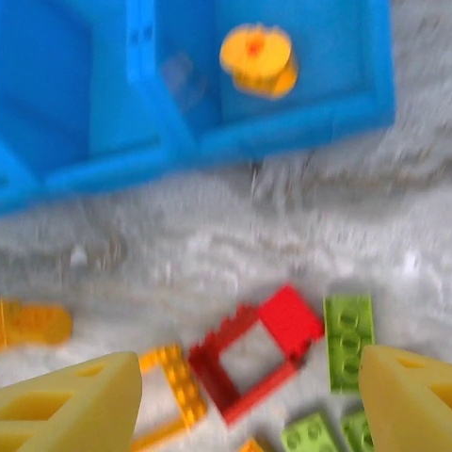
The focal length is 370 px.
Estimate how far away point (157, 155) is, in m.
0.288
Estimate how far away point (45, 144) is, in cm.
32.8
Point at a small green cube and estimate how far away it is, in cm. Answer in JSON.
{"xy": [355, 428], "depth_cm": 23.6}
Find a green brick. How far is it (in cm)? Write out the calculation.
Position in the image: (347, 313)
Opposite edges: (346, 296), (354, 392)
Size in the image = sqrt((354 - 346)**2 + (392 - 296)**2) = 96 px
Real size ~ 6.2 cm
Depth = focal length * real size / size in the image = 370 * 6.2 / 96 = 23.9 cm
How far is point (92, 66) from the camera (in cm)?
40.5
